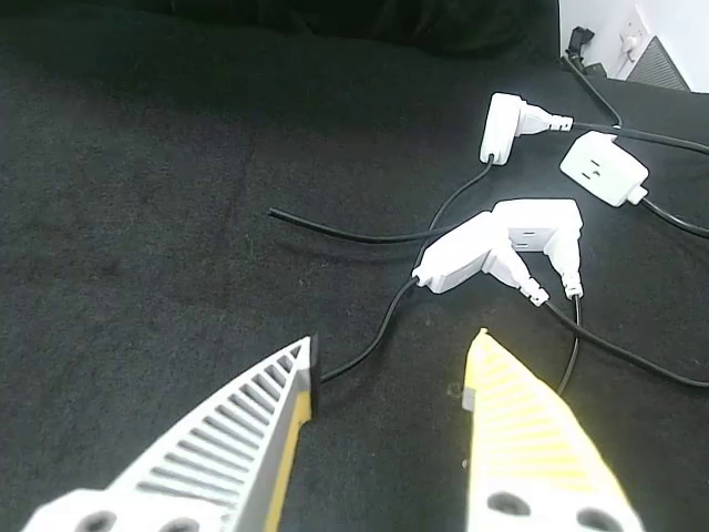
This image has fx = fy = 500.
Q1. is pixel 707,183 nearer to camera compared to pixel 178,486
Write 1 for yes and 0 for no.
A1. 0

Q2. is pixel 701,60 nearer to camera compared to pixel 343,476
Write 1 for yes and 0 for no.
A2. 0

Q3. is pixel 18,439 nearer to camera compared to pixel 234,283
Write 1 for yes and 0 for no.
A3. 1

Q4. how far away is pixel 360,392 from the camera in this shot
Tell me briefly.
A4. Roughly 246 millimetres from the viewpoint.

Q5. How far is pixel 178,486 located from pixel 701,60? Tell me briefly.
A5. Best guess: 1273 millimetres.

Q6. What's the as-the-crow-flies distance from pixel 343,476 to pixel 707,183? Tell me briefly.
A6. Best guess: 333 millimetres.

